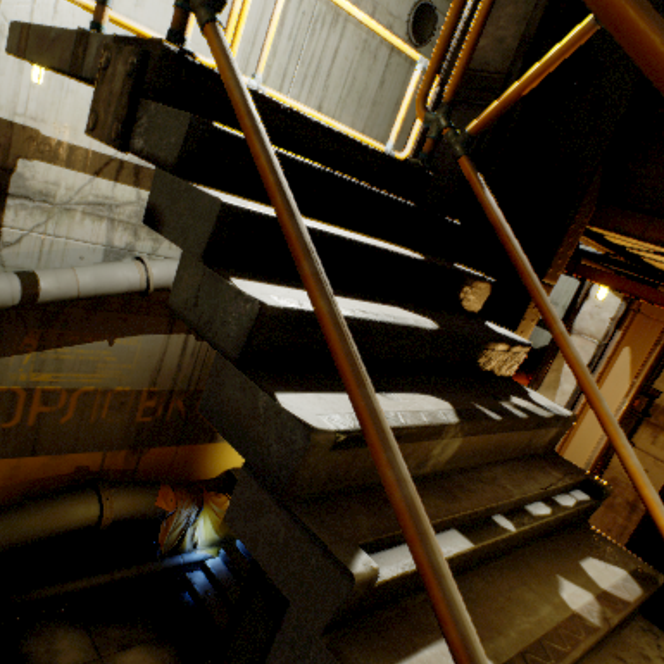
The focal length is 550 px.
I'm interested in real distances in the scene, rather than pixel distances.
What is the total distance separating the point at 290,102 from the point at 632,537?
8.14m

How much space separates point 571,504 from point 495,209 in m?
1.67

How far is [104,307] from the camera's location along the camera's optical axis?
9368mm

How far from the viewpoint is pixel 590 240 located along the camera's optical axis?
558cm

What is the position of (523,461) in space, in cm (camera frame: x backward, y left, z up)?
(-274, -93, -65)

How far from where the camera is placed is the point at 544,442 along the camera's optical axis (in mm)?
2906

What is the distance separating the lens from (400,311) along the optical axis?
260cm

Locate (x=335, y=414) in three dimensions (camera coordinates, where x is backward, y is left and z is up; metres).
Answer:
(-1.76, -0.01, -0.27)

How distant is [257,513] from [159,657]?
917cm

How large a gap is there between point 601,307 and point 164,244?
690 centimetres

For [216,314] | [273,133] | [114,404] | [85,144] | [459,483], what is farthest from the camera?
[114,404]

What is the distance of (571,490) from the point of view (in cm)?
278

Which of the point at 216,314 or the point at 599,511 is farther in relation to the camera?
the point at 599,511

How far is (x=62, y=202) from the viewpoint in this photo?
8267mm

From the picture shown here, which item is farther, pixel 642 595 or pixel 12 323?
pixel 12 323

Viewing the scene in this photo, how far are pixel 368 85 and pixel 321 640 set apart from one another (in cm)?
1125

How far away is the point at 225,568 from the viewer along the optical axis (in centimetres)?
1085

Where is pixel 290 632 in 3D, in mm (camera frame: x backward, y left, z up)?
(-1556, 124, -879)

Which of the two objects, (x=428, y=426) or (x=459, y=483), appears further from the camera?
(x=459, y=483)

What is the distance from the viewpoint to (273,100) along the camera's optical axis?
2.90 meters

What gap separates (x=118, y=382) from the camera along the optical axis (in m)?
10.1

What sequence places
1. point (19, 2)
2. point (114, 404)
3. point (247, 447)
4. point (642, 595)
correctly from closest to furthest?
1. point (247, 447)
2. point (642, 595)
3. point (19, 2)
4. point (114, 404)

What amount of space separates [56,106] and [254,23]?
11.4 ft
